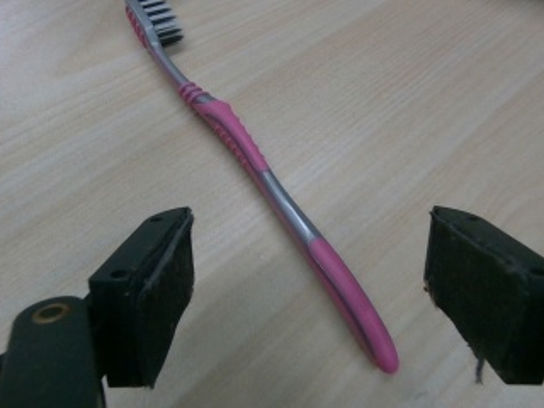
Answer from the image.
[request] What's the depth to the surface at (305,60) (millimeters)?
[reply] 172 mm
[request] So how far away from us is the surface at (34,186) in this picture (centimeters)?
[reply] 13.8 cm
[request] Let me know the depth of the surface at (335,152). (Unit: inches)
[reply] 6.1 in
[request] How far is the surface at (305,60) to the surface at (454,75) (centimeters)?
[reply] 7.4 cm
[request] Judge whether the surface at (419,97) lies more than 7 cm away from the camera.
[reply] yep
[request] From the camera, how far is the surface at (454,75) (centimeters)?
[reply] 17.6 cm
